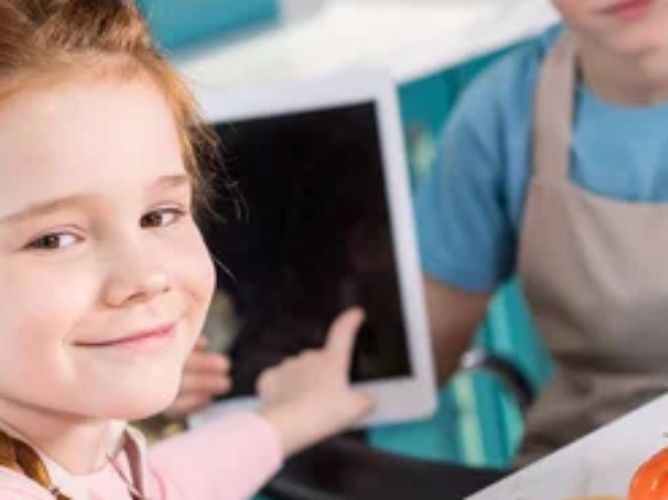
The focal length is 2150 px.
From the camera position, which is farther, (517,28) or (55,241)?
(517,28)

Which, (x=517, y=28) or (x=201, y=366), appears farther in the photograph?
(x=517, y=28)

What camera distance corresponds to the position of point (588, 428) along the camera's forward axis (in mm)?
1869

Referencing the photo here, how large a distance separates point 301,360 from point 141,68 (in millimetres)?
488

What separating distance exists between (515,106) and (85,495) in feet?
2.63

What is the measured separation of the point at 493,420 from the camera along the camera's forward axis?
256 centimetres

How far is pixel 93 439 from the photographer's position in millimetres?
1287

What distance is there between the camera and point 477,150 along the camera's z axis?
6.47 ft

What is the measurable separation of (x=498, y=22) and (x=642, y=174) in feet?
2.77

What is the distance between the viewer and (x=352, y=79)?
170cm

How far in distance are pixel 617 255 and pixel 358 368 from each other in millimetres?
309

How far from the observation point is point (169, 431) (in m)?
1.70

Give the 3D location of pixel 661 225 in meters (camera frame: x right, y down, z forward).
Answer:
(0.29, -0.02, 1.87)

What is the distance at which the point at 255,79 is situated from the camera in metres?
2.57

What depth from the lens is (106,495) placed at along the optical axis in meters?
1.31

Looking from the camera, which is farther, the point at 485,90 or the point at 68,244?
the point at 485,90

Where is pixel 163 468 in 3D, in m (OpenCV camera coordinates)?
(-0.12, 0.15, 1.48)

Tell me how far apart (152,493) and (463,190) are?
2.01ft

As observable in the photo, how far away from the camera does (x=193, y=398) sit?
1.69m

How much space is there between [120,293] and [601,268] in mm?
795

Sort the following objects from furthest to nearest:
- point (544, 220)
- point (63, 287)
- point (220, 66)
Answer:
point (220, 66) > point (544, 220) > point (63, 287)

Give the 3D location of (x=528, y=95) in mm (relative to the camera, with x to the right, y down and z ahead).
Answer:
(178, -141, 1964)

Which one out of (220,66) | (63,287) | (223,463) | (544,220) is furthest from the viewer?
(220,66)
